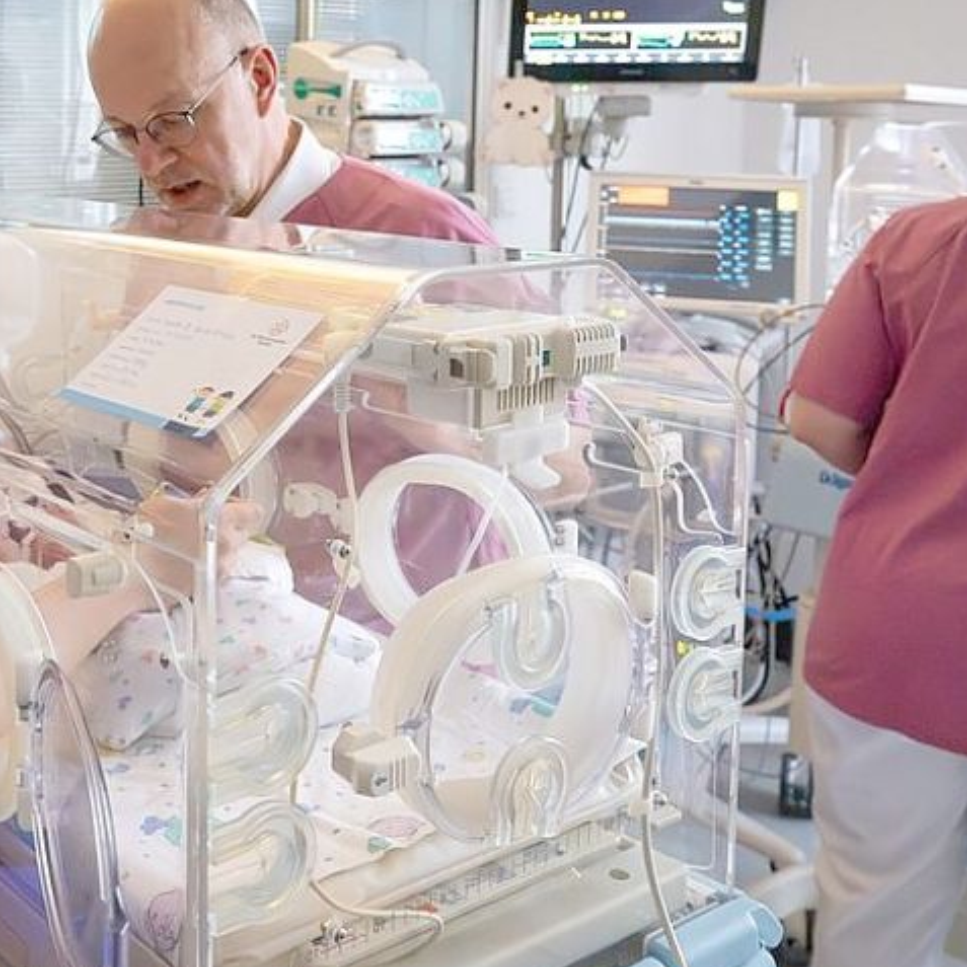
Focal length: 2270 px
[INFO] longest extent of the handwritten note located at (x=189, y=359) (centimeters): 19.4
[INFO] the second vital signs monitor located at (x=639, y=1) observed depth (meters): 3.755
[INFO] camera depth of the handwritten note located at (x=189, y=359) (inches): 65.4
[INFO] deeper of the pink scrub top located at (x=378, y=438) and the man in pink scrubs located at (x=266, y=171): man in pink scrubs
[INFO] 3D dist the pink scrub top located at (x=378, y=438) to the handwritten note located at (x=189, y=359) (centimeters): 16.9
